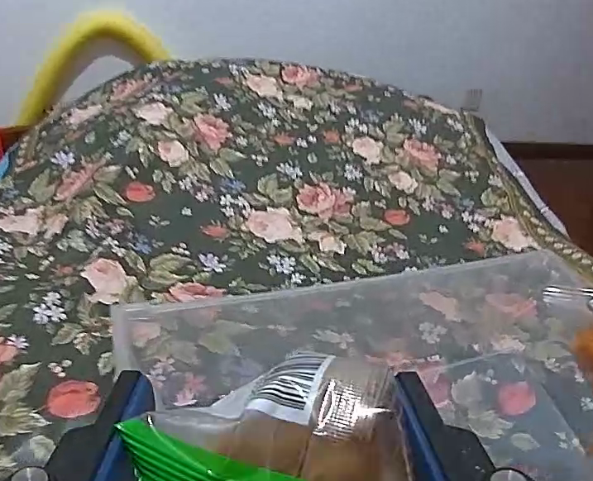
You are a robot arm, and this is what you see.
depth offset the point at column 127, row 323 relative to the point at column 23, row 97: -1.125 meters.
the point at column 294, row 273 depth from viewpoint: 0.425 meters.
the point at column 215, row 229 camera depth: 0.461 meters.
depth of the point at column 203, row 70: 0.660 meters.
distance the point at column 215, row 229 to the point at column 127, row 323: 0.263 meters.
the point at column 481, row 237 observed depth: 0.515 meters.
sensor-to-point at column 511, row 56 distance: 1.708 meters.
